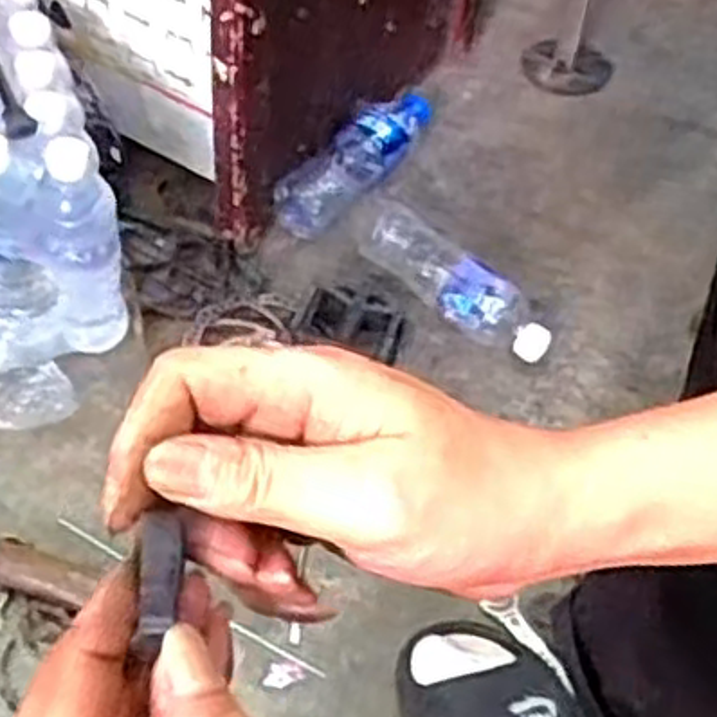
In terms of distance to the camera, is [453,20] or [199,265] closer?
[199,265]

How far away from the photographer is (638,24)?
1.377m

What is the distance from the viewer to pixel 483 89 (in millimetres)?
1281

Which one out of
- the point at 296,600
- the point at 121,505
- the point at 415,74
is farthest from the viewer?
the point at 415,74

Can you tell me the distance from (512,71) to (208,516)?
1099mm

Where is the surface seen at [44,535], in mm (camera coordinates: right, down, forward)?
(-252, 142, 863)

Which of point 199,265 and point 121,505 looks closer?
point 121,505

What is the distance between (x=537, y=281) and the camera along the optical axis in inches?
42.64

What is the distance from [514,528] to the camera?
0.317 meters

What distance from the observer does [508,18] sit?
140.1cm

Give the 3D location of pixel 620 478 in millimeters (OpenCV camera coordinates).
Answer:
(78, 35, 328)

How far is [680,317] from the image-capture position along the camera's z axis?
1.048m

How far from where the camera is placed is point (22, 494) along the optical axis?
892 millimetres

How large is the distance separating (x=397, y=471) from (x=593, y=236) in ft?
2.875

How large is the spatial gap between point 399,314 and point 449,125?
30.7 cm

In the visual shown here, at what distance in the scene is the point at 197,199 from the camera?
3.636 feet

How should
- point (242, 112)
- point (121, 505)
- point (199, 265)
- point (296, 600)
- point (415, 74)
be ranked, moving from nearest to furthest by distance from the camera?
point (121, 505) < point (296, 600) < point (242, 112) < point (199, 265) < point (415, 74)

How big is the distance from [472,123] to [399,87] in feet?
0.309

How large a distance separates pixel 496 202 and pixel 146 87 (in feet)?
1.251

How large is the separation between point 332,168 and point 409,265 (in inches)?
5.75

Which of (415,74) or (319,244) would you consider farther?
(415,74)

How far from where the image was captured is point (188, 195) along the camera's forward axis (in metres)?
1.112

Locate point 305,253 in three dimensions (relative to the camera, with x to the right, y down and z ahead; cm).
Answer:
(-5.4, -10.7, 109.7)
